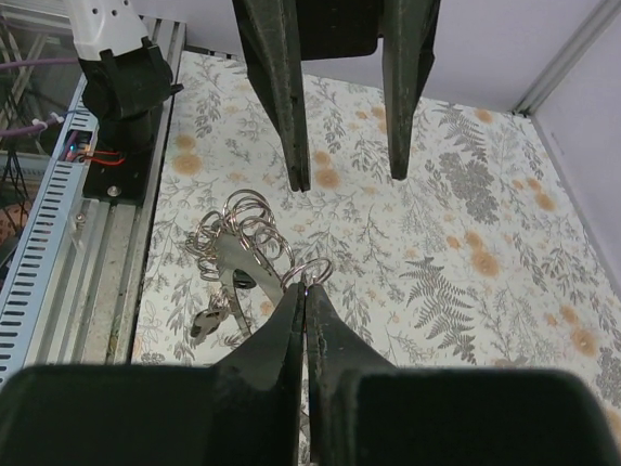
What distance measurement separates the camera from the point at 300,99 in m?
0.147

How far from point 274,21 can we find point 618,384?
669 mm

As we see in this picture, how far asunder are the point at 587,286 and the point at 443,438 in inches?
29.99

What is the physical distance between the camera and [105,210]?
20.07 inches

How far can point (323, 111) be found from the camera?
2.367 ft

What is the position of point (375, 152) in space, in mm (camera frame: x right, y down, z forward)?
(107, -132, 700)

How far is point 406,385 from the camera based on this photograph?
33 mm

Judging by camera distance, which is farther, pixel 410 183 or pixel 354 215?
pixel 410 183

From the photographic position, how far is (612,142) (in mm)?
738

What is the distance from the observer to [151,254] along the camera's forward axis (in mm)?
494

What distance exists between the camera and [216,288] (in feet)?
1.599

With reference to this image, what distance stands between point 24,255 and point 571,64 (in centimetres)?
97.6

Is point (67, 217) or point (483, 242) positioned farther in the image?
point (483, 242)

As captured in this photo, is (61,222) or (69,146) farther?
(69,146)

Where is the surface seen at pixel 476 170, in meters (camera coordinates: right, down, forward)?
(0.290, -0.109, 0.743)

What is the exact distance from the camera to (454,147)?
2.502ft

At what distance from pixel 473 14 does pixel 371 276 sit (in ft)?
1.783

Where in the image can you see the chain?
(208, 321)
